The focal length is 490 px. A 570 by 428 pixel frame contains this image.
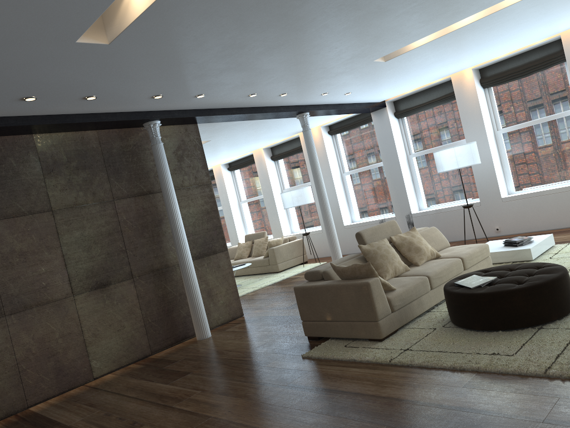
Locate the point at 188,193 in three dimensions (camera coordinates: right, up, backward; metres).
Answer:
(-1.35, 0.29, -6.95)

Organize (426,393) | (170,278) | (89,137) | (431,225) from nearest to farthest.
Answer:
(426,393), (89,137), (170,278), (431,225)

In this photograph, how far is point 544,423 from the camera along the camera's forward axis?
2.61 meters

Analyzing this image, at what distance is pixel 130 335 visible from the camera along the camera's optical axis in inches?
238

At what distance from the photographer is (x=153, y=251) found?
644cm

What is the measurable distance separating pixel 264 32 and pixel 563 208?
6.12 meters

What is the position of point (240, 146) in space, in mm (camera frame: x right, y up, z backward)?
(-1022, 1550, -11405)

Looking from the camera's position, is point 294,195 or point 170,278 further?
point 294,195

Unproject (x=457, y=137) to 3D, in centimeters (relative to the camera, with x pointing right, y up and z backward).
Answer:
(330, 147, -945)

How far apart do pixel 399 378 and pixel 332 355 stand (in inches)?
35.1

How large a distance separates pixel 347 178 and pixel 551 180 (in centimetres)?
431

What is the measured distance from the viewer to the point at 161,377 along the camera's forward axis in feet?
16.9

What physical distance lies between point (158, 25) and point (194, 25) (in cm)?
30

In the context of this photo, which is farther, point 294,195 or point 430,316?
point 294,195

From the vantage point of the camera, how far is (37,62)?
12.8ft

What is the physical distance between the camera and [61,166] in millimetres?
5796

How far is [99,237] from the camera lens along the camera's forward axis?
19.6 ft

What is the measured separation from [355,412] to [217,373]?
194 cm

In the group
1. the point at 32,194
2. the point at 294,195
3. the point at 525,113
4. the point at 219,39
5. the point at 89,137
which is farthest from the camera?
the point at 294,195

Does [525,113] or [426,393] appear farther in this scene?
[525,113]

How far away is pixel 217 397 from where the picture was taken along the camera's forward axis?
13.7 feet

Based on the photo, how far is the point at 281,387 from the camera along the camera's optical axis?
159 inches

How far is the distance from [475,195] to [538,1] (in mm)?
4388
